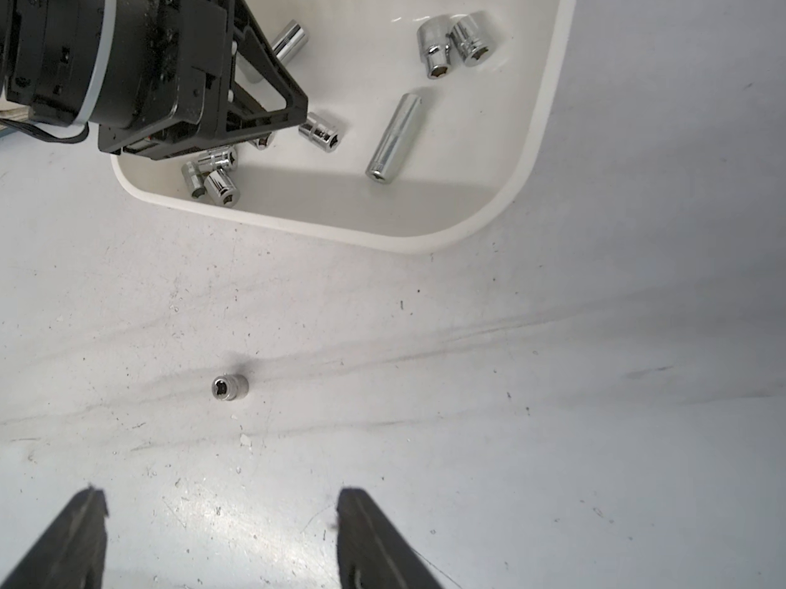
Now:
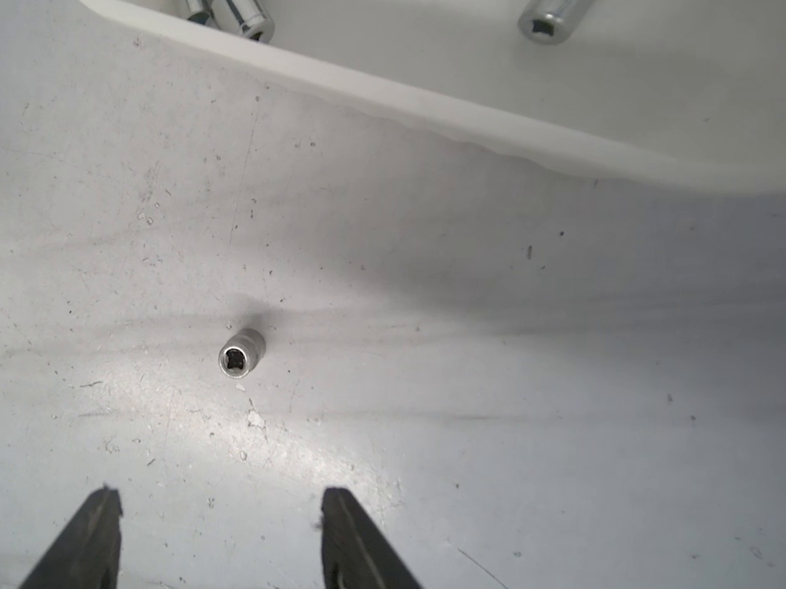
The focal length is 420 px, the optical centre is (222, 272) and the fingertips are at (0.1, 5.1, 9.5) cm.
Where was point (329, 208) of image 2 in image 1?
[280, 290]
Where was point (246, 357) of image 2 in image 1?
[229, 387]
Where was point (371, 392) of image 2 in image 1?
[318, 411]
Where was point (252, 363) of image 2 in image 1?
[235, 393]
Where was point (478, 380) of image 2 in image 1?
[385, 395]
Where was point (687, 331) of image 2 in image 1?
[508, 347]
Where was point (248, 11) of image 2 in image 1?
[225, 185]
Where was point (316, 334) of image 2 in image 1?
[279, 373]
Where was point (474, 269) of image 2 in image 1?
[371, 319]
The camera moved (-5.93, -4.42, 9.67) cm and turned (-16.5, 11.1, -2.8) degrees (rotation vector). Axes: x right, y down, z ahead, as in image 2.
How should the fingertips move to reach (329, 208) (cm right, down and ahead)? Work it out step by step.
In image 1: (280, 290)
Lens distortion: small
Corrected for the turn = (280, 290) rotated by (16.5, -11.1, 2.8) degrees = (200, 168)
Parallax in x = 200 - 329 = -129 px
Pixels from centre = 200 - 222 = -22 px
Depth = (focal length * move right - pixels from centre * move ahead) / parallax = (420 * (-5.93) - (-22) * 9.67) / (-129) = (-2490.6 - (-212.74)) / (-129) = -2277.86 / (-129) = 17.7 cm
Right of the camera: about 4.5 cm
Down from the camera: about -2.5 cm
From the fingertips = (right, down, depth) - fingertips = (4.5, -2.5, 17.7) - (0.1, 5.1, 9.5) = (4.4, -7.6, 8.2) cm
Is that point where the fingertips would close? no
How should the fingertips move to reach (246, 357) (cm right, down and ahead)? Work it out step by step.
In image 1: (229, 387)
Lens distortion: small
Corrected for the turn = (229, 387) rotated by (16.5, -11.1, 2.8) degrees = (145, 262)
Parallax in x = 145 - 246 = -101 px
Pixels from centre = 145 - 222 = -77 px
Depth = (focal length * move right - pixels from centre * move ahead) / parallax = (420 * (-5.93) - (-77) * 9.67) / (-101) = (-2490.6 - (-744.59)) / (-101) = -1746.01 / (-101) = 17.3 cm
Right of the camera: about 1.0 cm
Down from the camera: about 3.3 cm
From the fingertips = (right, down, depth) - fingertips = (1.0, 3.3, 17.3) - (0.1, 5.1, 9.5) = (0.9, -1.8, 7.8) cm
Is that point where the fingertips would close? no
